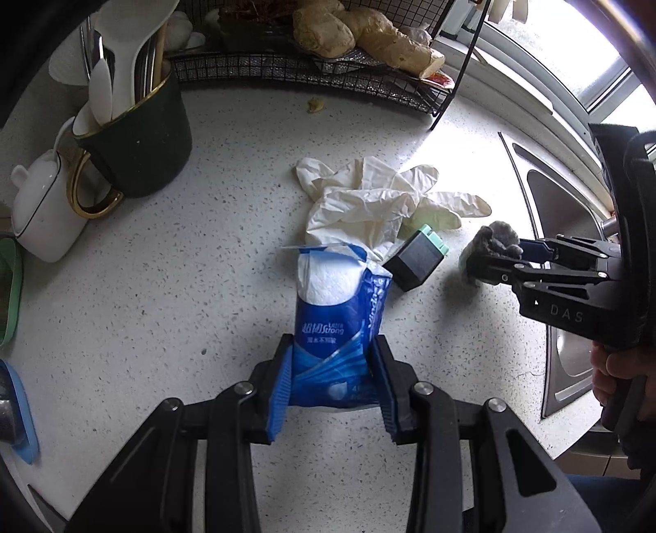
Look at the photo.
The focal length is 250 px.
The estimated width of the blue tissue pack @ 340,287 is 3.9 cm.
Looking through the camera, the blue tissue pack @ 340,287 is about 11.2 cm away.
